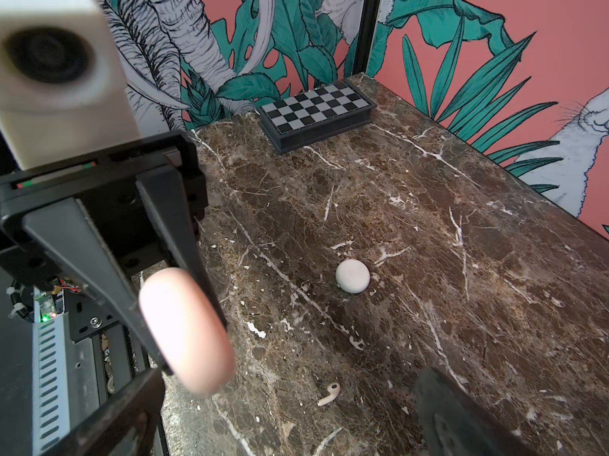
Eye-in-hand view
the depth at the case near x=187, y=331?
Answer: ~8.7 cm.
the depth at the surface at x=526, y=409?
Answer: ~31.3 cm.
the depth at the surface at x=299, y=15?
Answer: ~61.8 cm.
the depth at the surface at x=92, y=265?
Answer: ~9.7 cm.
